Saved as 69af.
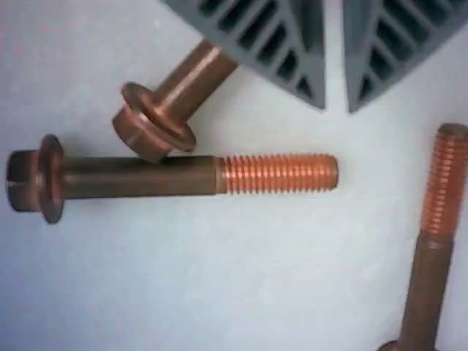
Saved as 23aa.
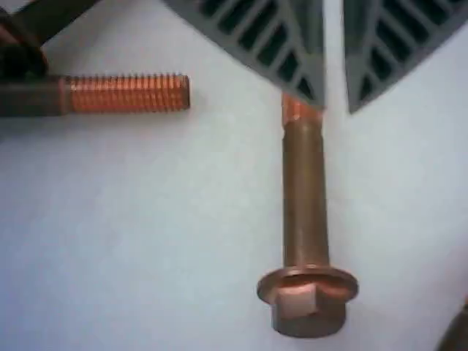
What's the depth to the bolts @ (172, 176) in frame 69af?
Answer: 18.1 centimeters
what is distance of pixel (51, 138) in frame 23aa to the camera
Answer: 16.0 centimeters
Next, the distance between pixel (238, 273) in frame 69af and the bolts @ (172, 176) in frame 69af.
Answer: 7.0 centimeters
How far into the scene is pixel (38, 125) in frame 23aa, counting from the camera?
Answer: 15.7 centimeters
